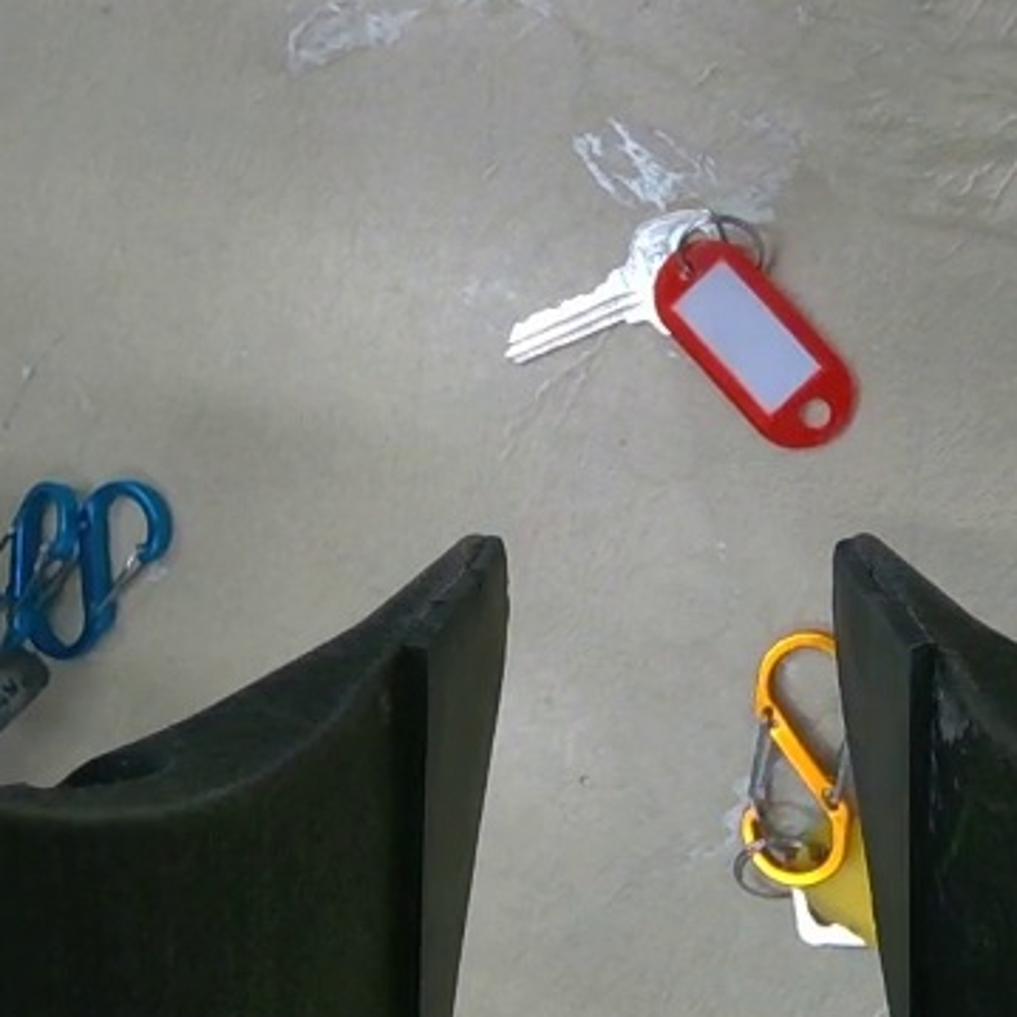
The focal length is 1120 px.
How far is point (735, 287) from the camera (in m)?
0.223
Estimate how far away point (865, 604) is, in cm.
12.3
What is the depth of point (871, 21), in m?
0.218
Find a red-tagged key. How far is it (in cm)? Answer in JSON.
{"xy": [735, 324], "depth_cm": 22.4}
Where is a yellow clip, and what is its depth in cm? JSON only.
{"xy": [780, 737], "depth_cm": 22.5}
